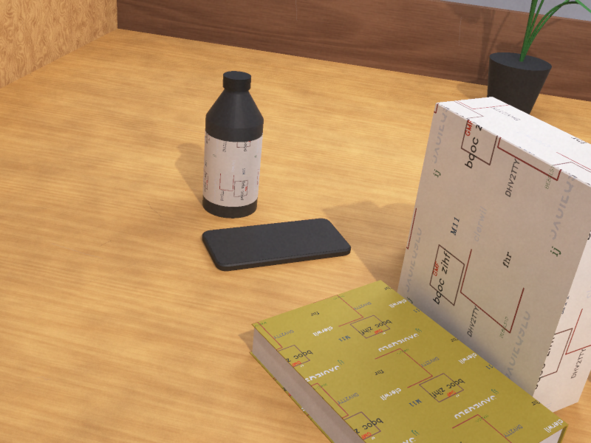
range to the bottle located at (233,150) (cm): 74.8
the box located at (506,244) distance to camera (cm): 52.9
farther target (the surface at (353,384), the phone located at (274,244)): phone located at (274,244)
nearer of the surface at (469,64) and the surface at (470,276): surface at (470,276)
